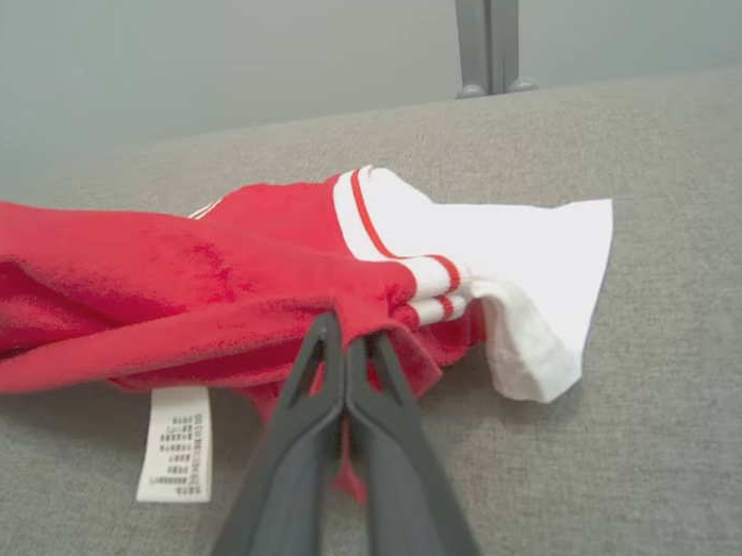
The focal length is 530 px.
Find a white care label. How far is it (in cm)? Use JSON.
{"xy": [172, 483], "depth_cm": 13.5}
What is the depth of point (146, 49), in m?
0.776
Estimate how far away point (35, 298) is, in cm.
17.7
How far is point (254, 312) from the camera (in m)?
0.136
